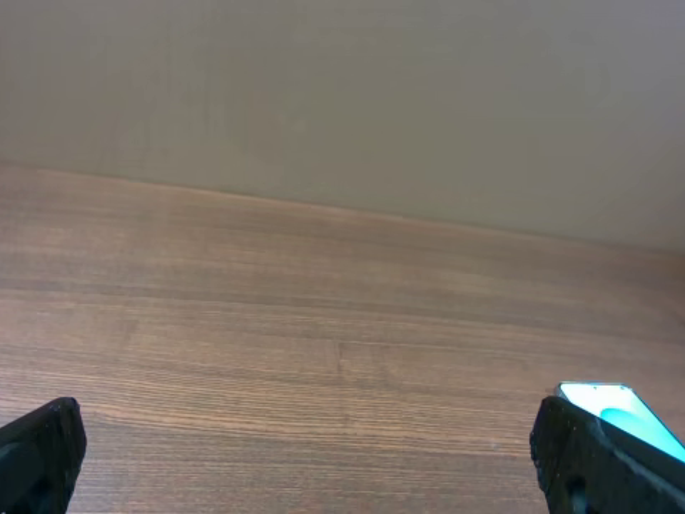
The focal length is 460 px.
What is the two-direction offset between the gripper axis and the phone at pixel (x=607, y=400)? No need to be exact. 24 centimetres to the right, 19 centimetres down
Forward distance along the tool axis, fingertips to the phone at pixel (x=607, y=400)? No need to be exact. roughly 21 centimetres
